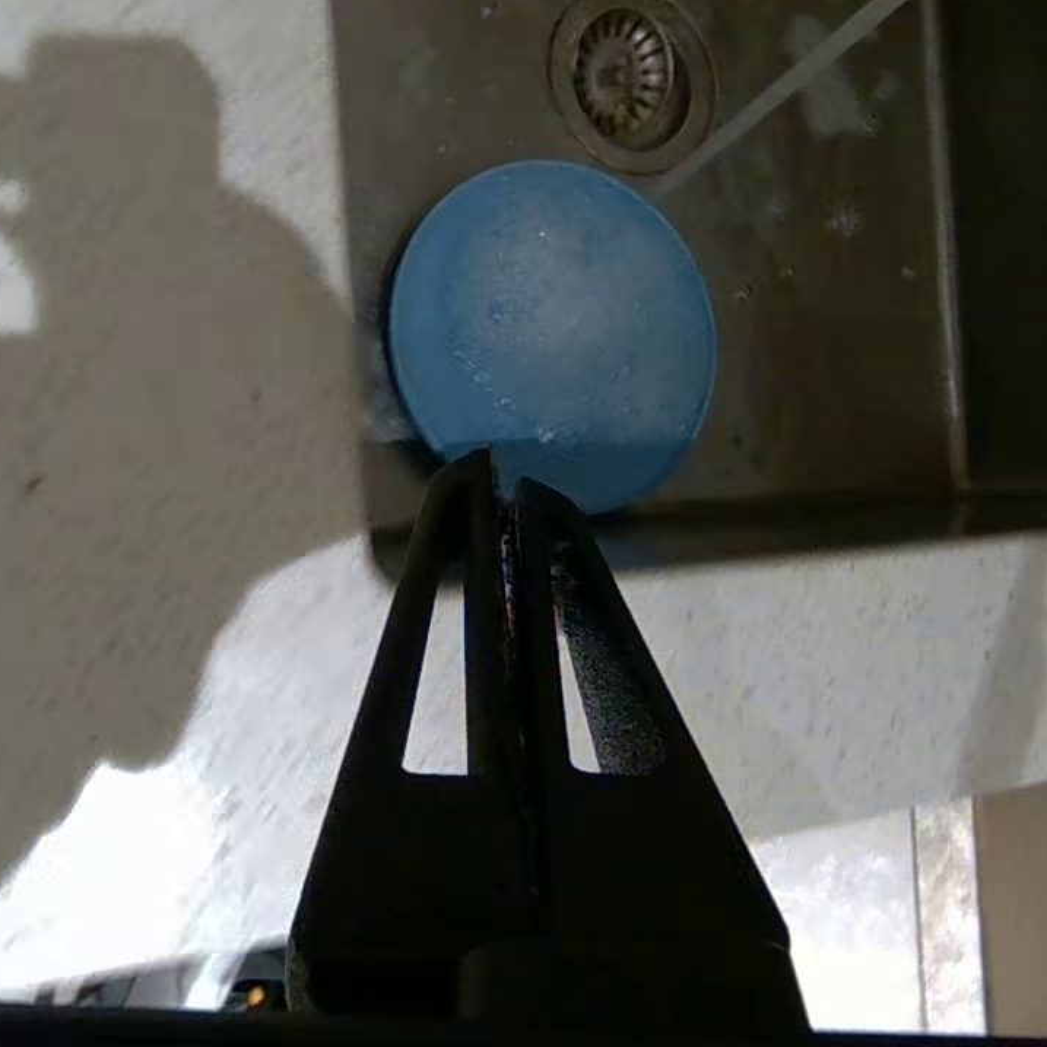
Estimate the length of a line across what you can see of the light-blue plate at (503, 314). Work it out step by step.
True size ≈ 20.0 cm
Endpoints: (389, 281), (714, 377)
Size in the image = √((714 − 389)² + (377 − 281)²) = 339 px
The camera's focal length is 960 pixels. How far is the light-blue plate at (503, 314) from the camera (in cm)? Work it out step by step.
Distance = focal length × true size ÷ size in the image = 960 × 20.0 ÷ 339 = 56.6 cm
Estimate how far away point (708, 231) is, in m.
0.592
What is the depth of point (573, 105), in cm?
57.3
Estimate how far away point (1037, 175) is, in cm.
58.3
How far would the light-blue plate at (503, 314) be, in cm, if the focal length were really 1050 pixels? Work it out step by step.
Distance = focal length × true size ÷ size in the image = 1050 × 20.0 ÷ 339 = 61.9 cm
